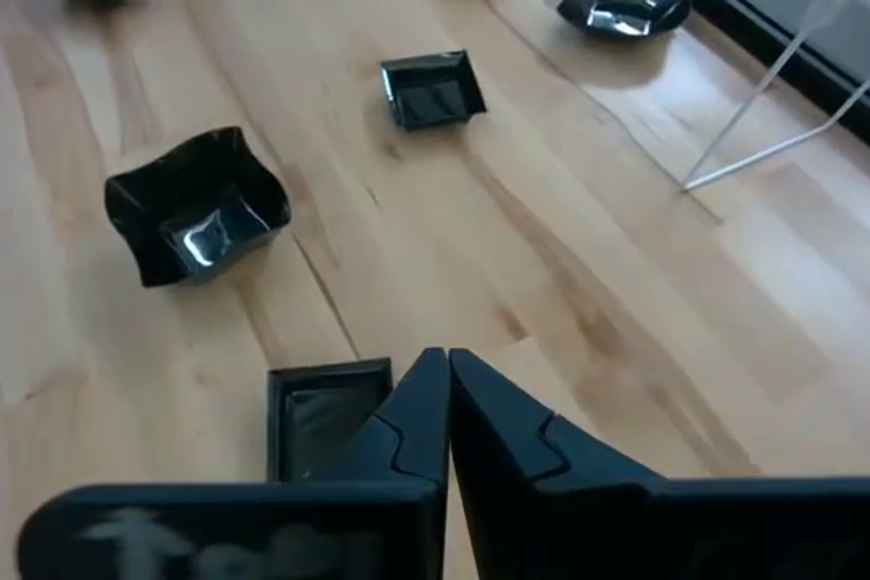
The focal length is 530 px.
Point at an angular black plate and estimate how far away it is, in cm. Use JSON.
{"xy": [197, 208], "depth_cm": 31.4}
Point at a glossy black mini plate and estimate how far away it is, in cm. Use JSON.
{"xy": [326, 397], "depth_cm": 26.8}
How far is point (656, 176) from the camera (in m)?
0.337
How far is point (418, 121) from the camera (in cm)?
34.8
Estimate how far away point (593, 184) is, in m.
0.335
